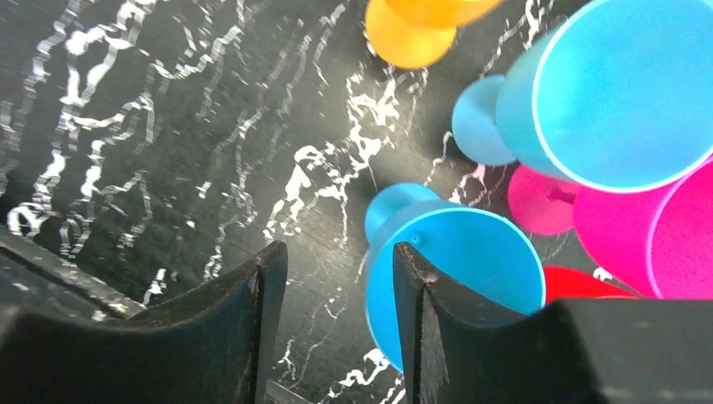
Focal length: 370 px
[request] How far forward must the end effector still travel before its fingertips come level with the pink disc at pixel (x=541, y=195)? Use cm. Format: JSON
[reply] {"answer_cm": 13}
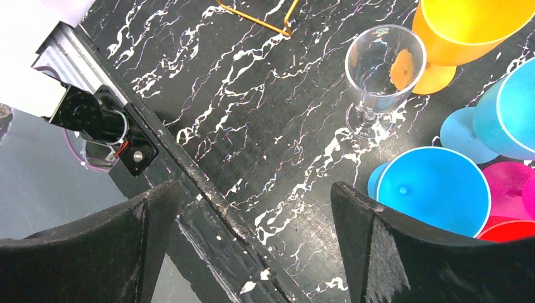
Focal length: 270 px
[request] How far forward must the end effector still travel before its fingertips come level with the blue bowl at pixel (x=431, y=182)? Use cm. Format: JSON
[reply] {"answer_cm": 8}
